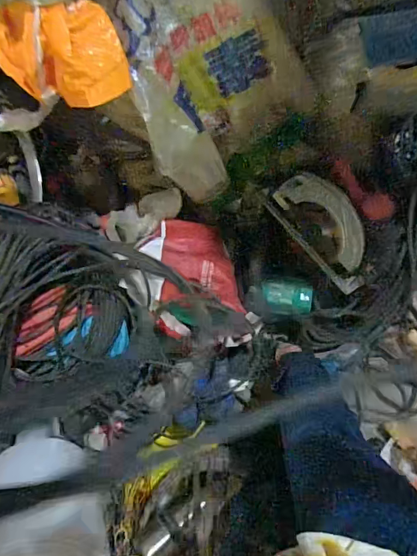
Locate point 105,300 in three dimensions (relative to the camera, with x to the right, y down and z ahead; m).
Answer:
(-0.244, 0.055, 0.975)

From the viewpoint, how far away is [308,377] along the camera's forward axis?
100.3 cm

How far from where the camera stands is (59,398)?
3.049 ft

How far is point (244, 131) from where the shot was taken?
838mm

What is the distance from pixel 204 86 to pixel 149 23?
0.532ft

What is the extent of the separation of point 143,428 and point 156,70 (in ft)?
2.56

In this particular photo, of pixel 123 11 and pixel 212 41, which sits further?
pixel 212 41

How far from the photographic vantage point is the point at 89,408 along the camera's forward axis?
37.93 inches

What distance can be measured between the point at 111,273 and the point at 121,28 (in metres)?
0.50

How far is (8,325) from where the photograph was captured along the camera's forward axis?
814mm

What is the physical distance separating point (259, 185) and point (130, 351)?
50.1 centimetres

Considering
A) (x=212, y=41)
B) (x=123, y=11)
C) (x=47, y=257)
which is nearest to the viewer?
(x=123, y=11)

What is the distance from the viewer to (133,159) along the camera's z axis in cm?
94.3

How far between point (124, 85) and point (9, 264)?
15.76 inches

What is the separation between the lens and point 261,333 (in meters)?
0.96

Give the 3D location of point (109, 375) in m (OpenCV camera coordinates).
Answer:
(-0.240, 0.236, 0.991)

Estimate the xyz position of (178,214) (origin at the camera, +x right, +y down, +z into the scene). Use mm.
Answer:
(-67, -142, 916)

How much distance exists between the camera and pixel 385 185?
98.3 cm

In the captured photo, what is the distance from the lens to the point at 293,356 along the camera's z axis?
98.7 centimetres

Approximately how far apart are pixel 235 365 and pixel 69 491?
43.5cm

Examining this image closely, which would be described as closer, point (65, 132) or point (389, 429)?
point (65, 132)

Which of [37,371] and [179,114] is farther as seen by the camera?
[37,371]

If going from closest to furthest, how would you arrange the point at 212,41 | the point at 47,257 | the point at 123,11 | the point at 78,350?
the point at 123,11
the point at 212,41
the point at 47,257
the point at 78,350
